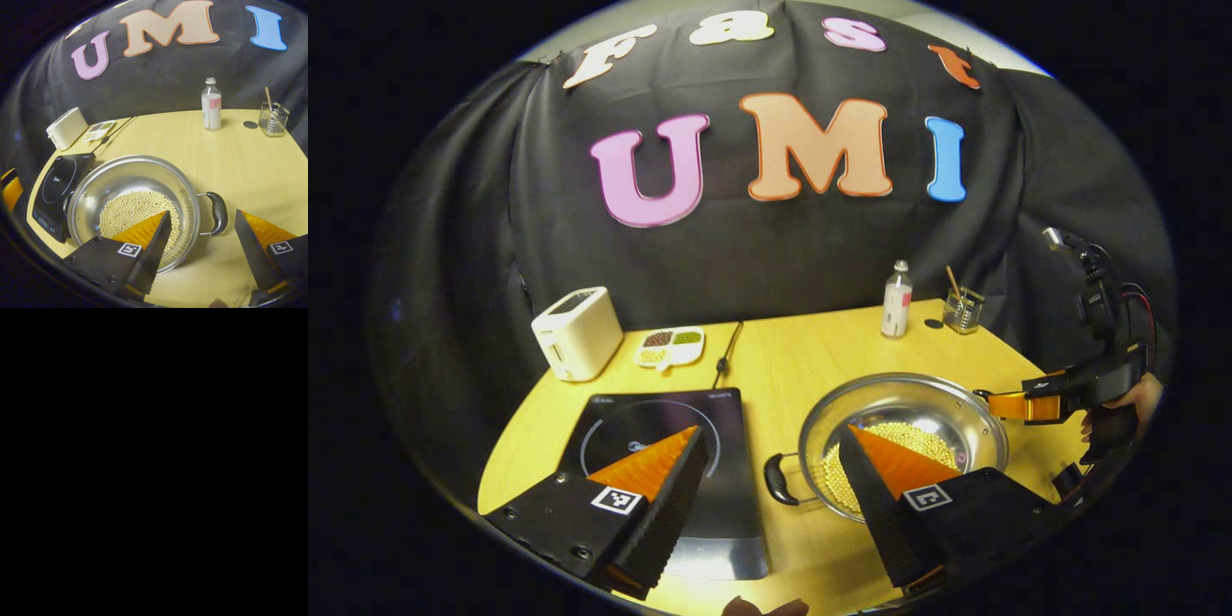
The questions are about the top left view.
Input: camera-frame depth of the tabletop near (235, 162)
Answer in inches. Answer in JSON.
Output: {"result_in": 11.9}
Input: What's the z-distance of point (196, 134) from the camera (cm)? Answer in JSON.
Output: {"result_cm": 43.5}
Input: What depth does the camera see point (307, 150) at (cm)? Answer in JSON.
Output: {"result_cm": 38.2}
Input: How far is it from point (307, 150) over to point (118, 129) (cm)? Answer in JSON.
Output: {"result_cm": 99.7}
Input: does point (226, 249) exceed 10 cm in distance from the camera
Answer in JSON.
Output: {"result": true}
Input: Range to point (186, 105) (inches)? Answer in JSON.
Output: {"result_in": 22.2}
